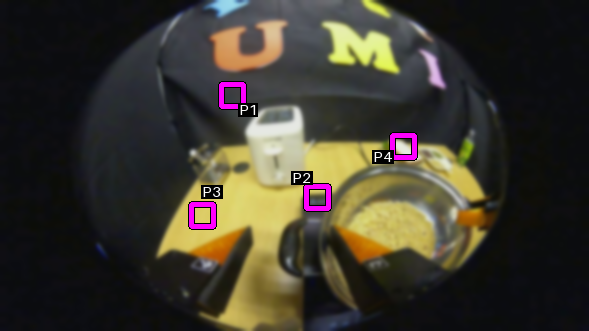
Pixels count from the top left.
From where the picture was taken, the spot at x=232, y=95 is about 43 centimeters away.
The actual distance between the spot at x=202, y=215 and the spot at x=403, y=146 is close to 61 centimeters.
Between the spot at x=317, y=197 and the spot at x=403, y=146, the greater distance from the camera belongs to the spot at x=403, y=146.
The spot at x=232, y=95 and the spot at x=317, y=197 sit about 47 centimeters from each other.
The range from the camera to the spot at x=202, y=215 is 26 centimeters.
